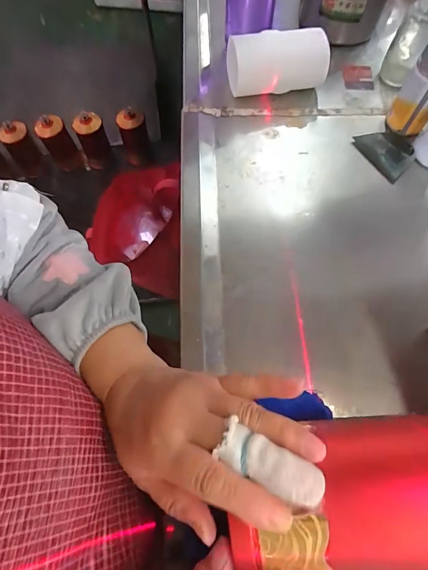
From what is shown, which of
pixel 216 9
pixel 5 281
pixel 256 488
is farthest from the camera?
pixel 216 9

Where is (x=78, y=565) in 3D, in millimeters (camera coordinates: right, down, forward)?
(-88, 183, 229)

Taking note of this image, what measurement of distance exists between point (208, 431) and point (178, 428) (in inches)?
0.72

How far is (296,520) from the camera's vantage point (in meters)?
0.190

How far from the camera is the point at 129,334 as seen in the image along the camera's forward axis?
292 mm

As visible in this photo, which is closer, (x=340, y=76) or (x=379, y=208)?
(x=379, y=208)

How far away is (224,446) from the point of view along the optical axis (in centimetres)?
19.3

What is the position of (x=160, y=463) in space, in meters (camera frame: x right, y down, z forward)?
(-0.030, 0.102, 0.200)

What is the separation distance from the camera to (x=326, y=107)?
19.90 inches

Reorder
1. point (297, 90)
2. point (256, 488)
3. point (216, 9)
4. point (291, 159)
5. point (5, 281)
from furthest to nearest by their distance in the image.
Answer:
point (216, 9)
point (297, 90)
point (291, 159)
point (5, 281)
point (256, 488)

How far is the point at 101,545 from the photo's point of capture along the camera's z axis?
0.250 m

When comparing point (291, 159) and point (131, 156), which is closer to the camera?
point (291, 159)

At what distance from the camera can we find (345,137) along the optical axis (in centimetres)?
48.2

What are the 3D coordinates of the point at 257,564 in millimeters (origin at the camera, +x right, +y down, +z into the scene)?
(24, 156, 196)

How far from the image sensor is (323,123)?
497mm

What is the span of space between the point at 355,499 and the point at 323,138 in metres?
0.434

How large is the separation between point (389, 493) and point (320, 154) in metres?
0.408

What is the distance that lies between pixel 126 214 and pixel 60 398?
0.751 metres

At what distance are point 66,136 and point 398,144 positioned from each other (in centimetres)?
105.2

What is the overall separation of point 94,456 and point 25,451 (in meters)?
0.062

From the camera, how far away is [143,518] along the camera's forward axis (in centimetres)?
28.9

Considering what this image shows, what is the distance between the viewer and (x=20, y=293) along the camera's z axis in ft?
1.000

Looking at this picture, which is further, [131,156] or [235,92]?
[131,156]
